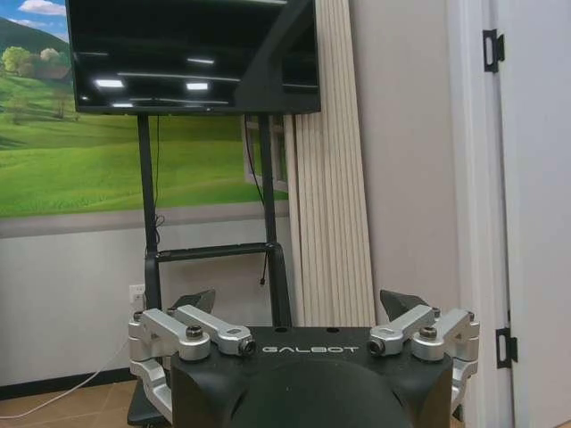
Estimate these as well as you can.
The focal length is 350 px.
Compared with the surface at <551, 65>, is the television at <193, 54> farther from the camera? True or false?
true

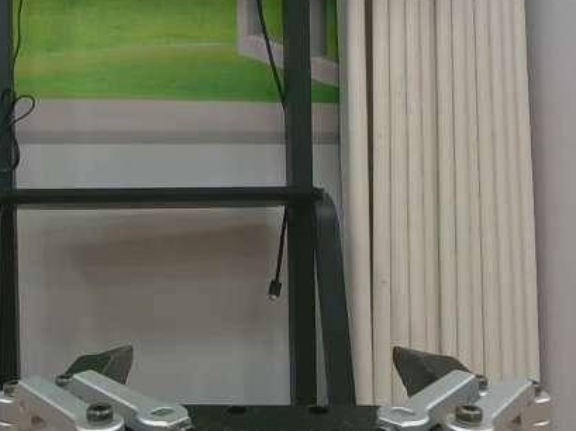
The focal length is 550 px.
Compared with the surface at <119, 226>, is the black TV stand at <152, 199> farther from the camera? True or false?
false

